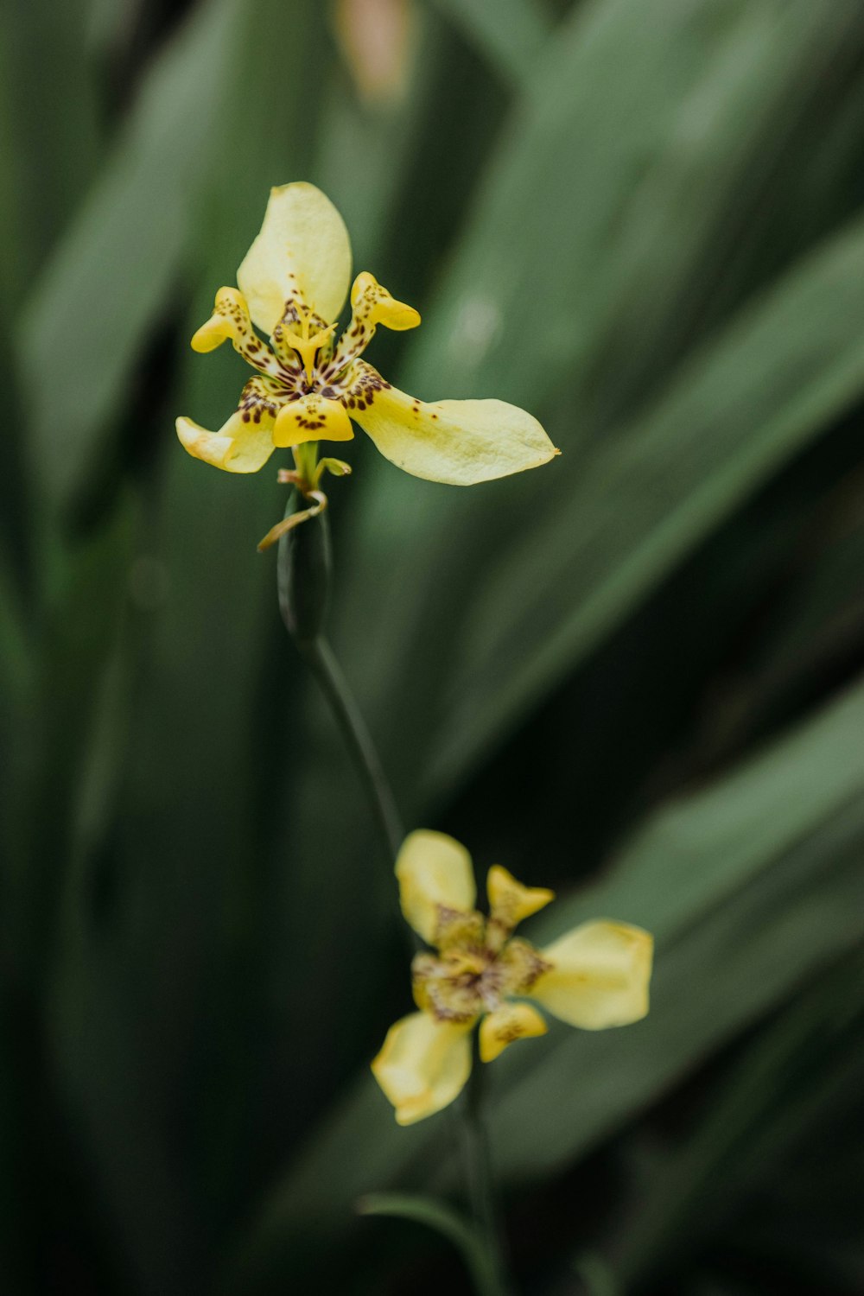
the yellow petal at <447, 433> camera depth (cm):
26.4
